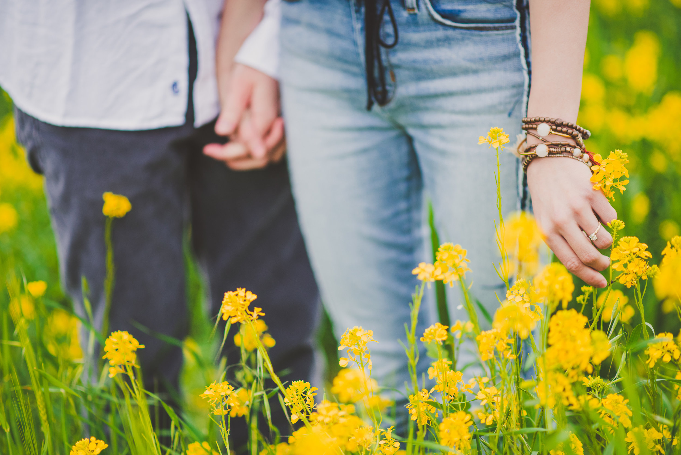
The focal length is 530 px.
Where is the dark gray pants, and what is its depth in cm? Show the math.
Location: (159, 227)
Edge pixels: (18, 134), (315, 322)
Size in the image = sqrt((315 - 18)**2 + (322 - 134)**2) = 352 px
Actual size ~ 55.2 cm
Depth = focal length * actual size / size in the image = 530 * 55.2 / 352 = 83.1 cm
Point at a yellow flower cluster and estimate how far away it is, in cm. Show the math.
Location: (523, 243)
Edge pixels: (519, 212), (526, 277)
Size in the image = sqrt((526 - 519)**2 + (277 - 212)**2) = 65 px
Actual size ~ 5.8 cm
Depth = focal length * actual size / size in the image = 530 * 5.8 / 65 = 47.3 cm
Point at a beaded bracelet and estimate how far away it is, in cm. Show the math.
Location: (553, 145)
Edge pixels: (518, 137), (592, 154)
Size in the image = sqrt((592 - 518)**2 + (154 - 137)**2) = 76 px
Actual size ~ 7.0 cm
Depth = focal length * actual size / size in the image = 530 * 7.0 / 76 = 48.8 cm
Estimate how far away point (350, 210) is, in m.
0.767
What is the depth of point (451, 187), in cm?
66.1
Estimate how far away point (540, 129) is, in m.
0.489
